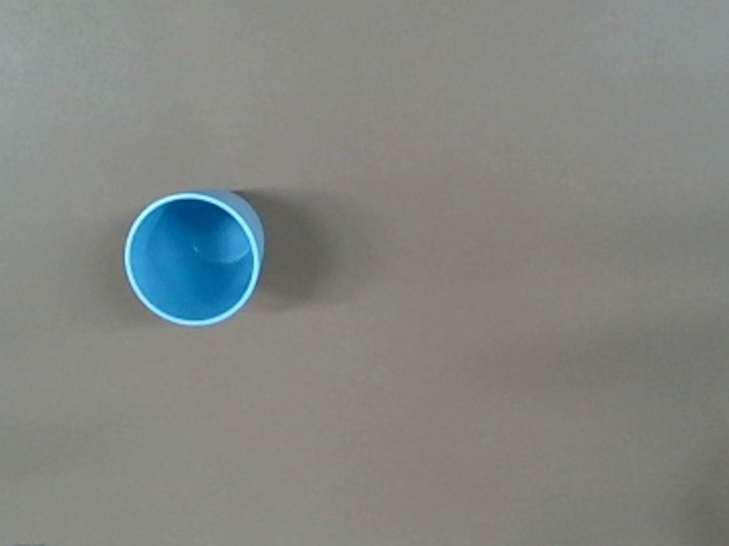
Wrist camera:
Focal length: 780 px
[request] What depth does the camera see pixel (647, 59) at, in cm? Reply in plain English.
[reply] Roughly 52.8 cm.
[request] For this image, determine the depth of pixel (564, 379). Use cm. Reply in plain English.
[reply] Maybe 57.9 cm.
[request] Can you tell how far pixel (349, 222) is from the camera, in cm? Reply in plain English.
[reply] About 55.3 cm.
[request] distance from pixel (349, 222) to pixel (89, 498), in cm? Reply in plain English.
[reply] The distance is about 30.0 cm.
